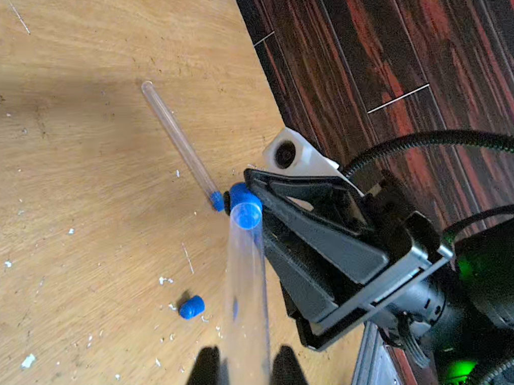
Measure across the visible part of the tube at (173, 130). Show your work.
Physical size ≈ 16.4 cm
Edges: (143, 82), (222, 209)
Size in the image = √((222 − 143)² + (209 − 82)²) = 150 px
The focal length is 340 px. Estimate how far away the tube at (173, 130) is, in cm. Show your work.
Distance = focal length × physical size ÷ size in the image = 340 × 16.4 ÷ 150 = 37.2 cm
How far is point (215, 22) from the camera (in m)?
0.581
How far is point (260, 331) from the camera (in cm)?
9.6
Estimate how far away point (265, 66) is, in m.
0.734
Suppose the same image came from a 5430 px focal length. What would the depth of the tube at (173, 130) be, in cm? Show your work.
Distance = focal length × physical size ÷ size in the image = 5430 × 16.4 ÷ 150 = 593.7 cm
